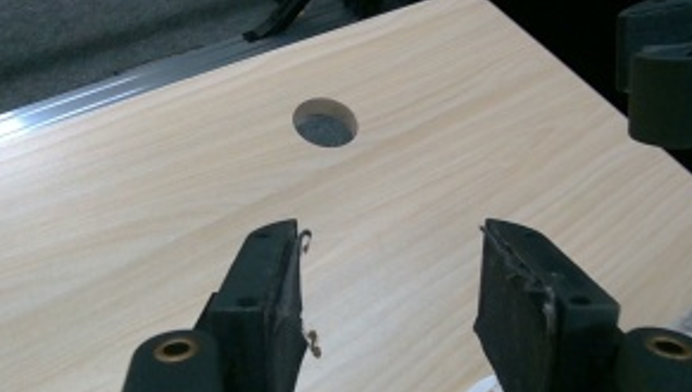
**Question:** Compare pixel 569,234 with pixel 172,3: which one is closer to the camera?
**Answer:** Pixel 569,234.

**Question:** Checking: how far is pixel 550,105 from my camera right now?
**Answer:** 45.6 cm.

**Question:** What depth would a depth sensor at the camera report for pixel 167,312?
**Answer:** 28.7 cm.

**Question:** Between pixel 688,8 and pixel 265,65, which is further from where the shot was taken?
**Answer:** Pixel 265,65.

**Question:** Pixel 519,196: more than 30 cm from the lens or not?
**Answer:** Yes.

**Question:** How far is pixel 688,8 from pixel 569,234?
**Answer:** 26.0 cm.

